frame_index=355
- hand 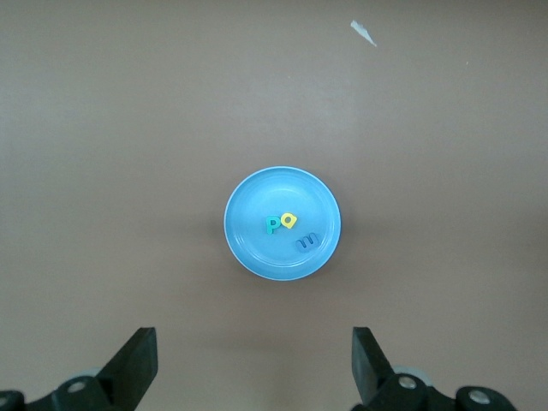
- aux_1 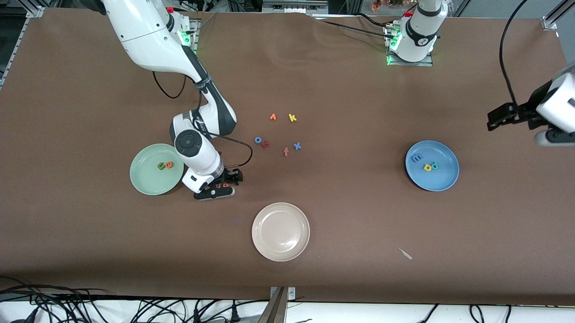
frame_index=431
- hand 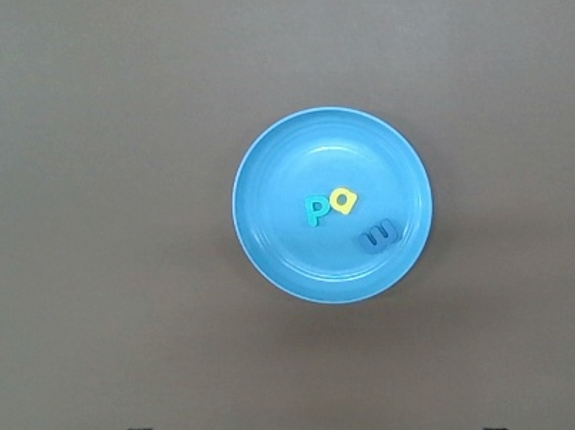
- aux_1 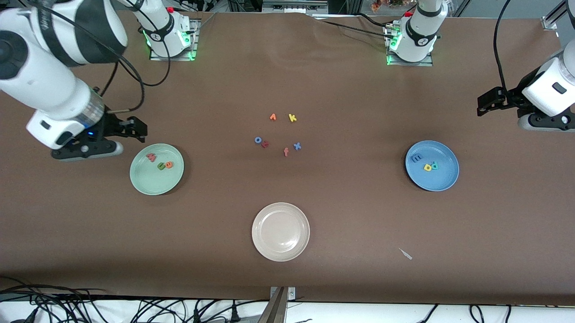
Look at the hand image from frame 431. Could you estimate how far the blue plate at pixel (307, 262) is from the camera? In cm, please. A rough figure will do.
58 cm

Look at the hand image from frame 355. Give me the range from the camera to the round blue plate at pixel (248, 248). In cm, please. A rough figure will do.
59 cm

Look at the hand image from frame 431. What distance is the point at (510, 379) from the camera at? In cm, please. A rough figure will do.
57 cm

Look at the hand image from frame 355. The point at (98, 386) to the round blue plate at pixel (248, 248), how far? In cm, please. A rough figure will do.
48 cm

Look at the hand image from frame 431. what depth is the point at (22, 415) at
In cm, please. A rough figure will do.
67 cm

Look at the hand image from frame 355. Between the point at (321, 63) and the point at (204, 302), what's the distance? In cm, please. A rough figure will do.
47 cm

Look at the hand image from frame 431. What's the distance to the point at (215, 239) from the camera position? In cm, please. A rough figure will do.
60 cm

